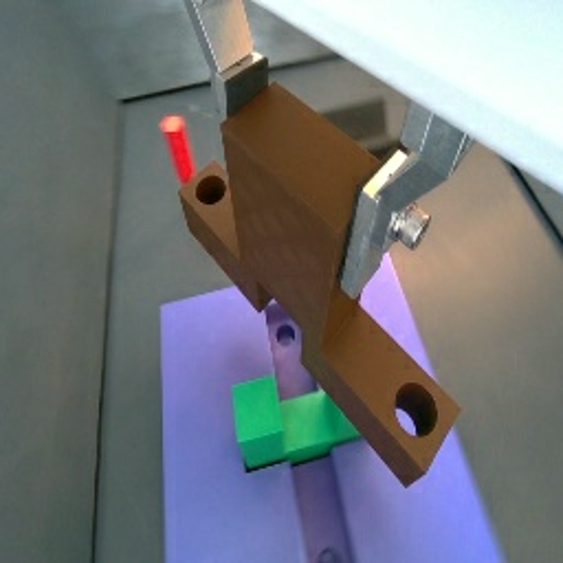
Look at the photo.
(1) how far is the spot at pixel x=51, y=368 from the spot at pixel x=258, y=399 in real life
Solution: 8.5 in.
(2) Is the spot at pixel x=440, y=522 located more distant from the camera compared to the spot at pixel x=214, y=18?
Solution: Yes.
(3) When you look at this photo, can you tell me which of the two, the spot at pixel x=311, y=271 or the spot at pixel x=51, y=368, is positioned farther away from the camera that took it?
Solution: The spot at pixel x=51, y=368.
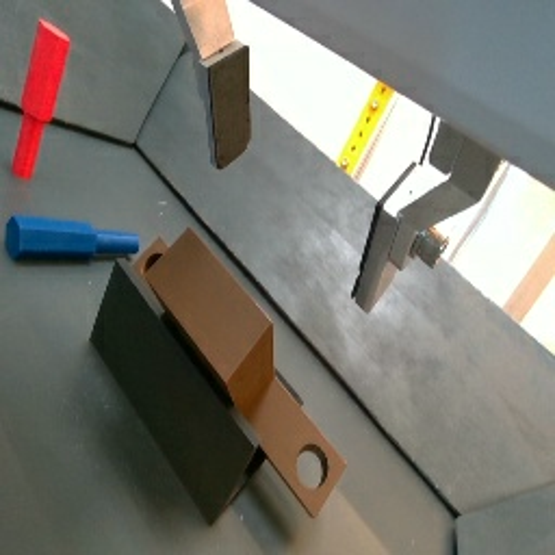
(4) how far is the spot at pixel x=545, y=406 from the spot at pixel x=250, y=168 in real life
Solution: 16.8 in.
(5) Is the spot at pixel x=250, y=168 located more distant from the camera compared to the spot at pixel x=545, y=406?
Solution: Yes.
